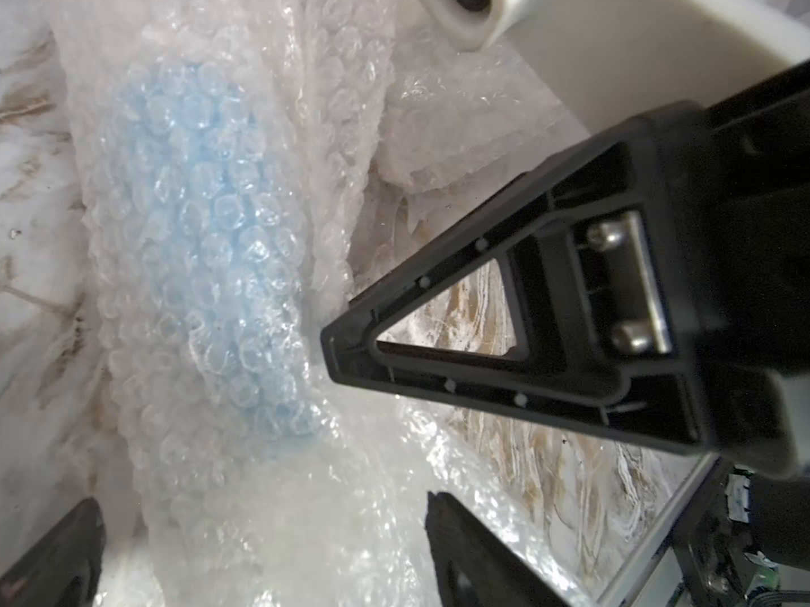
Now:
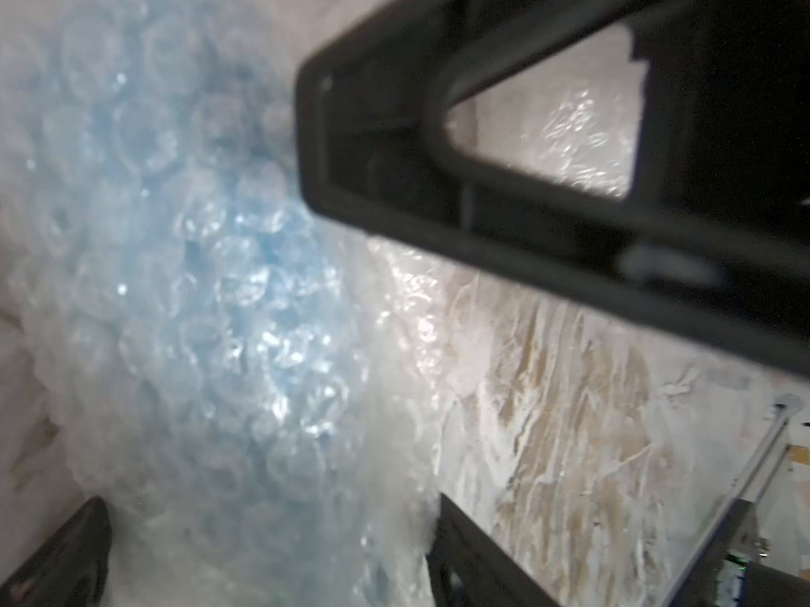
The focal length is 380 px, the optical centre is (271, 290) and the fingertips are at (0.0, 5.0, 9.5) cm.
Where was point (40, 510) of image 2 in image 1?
[58, 421]
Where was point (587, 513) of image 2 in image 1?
[551, 432]
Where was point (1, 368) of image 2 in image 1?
[24, 328]
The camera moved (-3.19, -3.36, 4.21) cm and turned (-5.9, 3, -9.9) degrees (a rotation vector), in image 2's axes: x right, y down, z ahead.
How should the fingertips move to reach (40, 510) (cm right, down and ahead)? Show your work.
Same point in image 1: (58, 421)
Lens distortion: small
Corrected for the turn = (58, 421) rotated by (5.9, -3, 9.9) degrees = (20, 342)
Parallax in y = 342 − 510 = -168 px
Pixels from centre = 342 − 290 = 52 px
Depth = (focal length × move down − pixels from centre × move ahead) / parallax = (380 × (-3.36) − 52 × 4.21) / (-168) = (-1276.8 − 218.92) / (-168) = -1495.72 / (-168) = 8.9 cm
Right of the camera ≈ -5.5 cm
Down from the camera ≈ 4.8 cm
From the fingertips = (right, down, depth) − fingertips = (-5.5, 4.8, 8.9) − (0.0, 5.0, 9.5) = (-5.5, -0.2, -0.6) cm
Between the fingers? no
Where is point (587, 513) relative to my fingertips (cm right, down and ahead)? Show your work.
Same point in image 1: (551, 432)
Lens distortion: small
Corrected for the turn = (551, 432) rotated by (5.9, -3, 9.9) degrees = (489, 426)
Parallax in x = 489 − 587 = -98 px
Pixels from centre = 489 − 271 = 218 px
Depth = (focal length × move right − pixels from centre × move ahead) / parallax = (380 × (-3.19) − 218 × 4.21) / (-98) = (-1212.2 − 917.78) / (-98) = -2129.98 / (-98) = 21.7 cm
Right of the camera ≈ 18.1 cm
Down from the camera ≈ 12.0 cm
From the fingertips = (right, down, depth) − fingertips = (18.1, 12.0, 21.7) − (0.0, 5.0, 9.5) = (18.1, 7.0, 12.2) cm
Between the fingers? no
